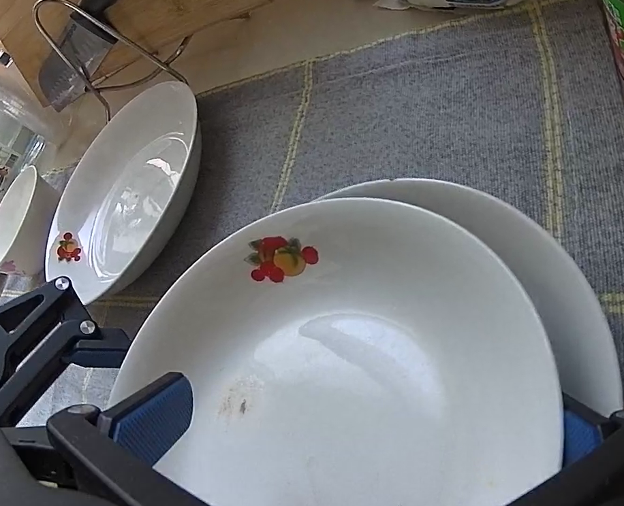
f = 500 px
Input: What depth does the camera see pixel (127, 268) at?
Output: 285 millimeters.
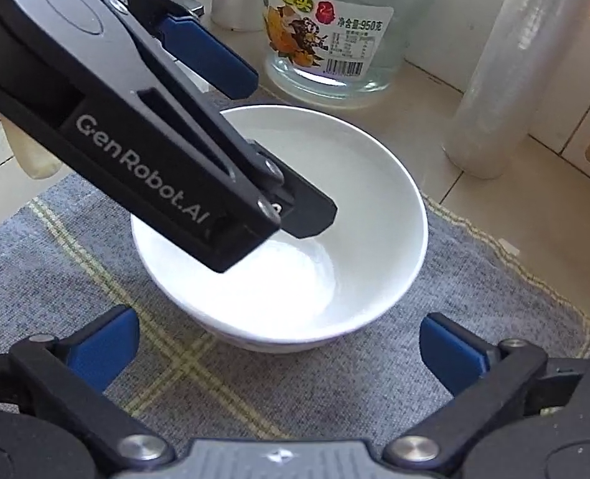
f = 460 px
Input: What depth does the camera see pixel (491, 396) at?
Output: 74 millimeters.
